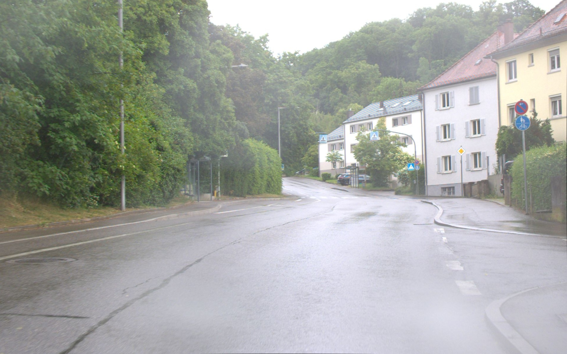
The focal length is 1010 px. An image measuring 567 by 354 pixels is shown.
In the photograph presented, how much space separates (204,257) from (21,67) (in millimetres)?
10094

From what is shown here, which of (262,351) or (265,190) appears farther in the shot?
(265,190)

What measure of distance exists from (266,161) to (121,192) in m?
44.6

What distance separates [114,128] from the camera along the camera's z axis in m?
28.2

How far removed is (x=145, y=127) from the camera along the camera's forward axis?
1292 inches

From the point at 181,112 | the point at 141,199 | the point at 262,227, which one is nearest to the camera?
the point at 262,227

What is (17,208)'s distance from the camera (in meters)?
25.4

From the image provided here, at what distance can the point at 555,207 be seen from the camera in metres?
25.8

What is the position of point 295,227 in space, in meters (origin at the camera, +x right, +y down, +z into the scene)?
(0.34, 1.32, 24.79)

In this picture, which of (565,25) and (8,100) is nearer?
(8,100)

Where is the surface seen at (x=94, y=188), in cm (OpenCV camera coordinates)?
(-552, 45, 2992)

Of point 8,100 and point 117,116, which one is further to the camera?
point 117,116

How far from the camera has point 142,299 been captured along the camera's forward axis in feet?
36.4

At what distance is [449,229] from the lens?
25.0m

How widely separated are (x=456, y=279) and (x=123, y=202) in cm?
2009

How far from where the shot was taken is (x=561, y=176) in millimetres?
25520

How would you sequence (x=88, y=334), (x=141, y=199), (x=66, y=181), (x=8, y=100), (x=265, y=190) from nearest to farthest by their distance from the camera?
(x=88, y=334), (x=8, y=100), (x=66, y=181), (x=141, y=199), (x=265, y=190)

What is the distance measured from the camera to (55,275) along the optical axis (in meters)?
13.4

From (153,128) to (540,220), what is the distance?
15453mm

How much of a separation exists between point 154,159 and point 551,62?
1363 inches

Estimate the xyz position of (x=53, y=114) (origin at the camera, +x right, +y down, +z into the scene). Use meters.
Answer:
(-6.20, -1.60, 27.48)

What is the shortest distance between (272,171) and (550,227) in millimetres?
52326

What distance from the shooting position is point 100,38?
89.7ft
